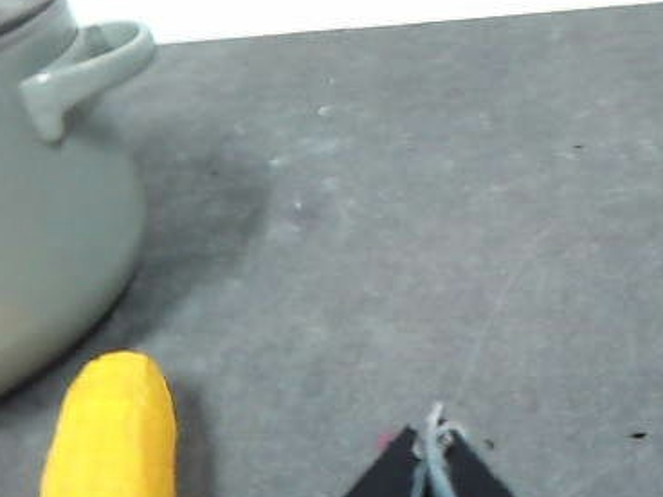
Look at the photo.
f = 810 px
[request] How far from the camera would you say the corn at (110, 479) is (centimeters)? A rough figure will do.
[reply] Estimated at 25 cm.
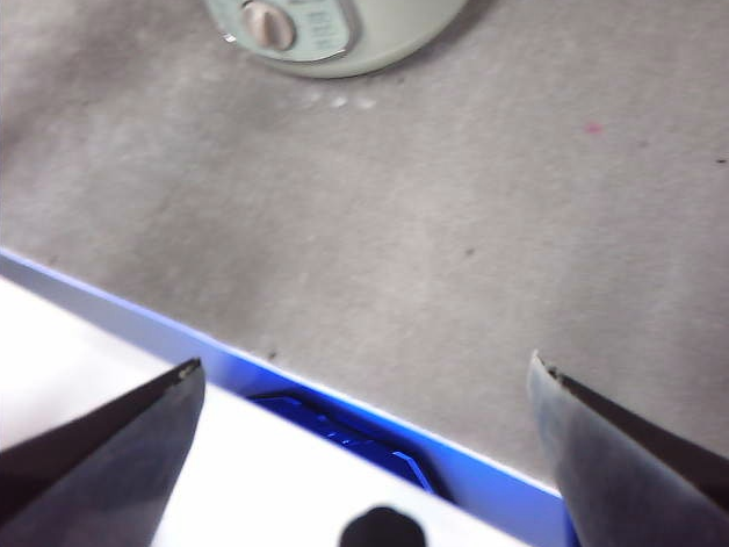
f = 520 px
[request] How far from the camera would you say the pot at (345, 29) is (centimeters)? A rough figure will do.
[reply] Estimated at 37 cm.
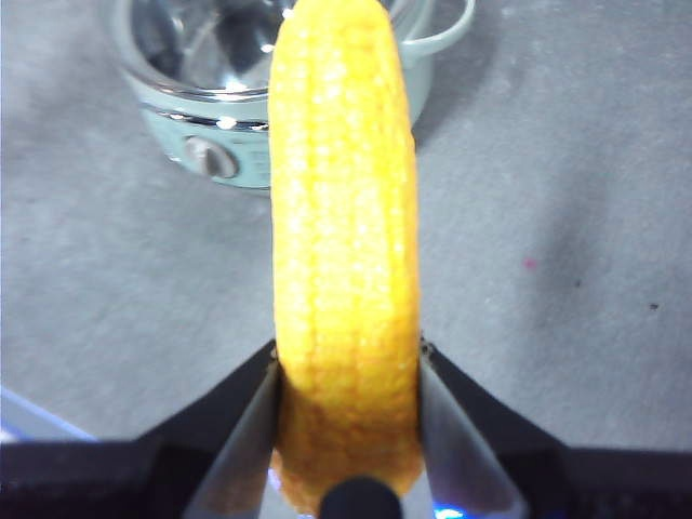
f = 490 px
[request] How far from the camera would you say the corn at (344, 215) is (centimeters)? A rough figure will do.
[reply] Estimated at 11 cm.
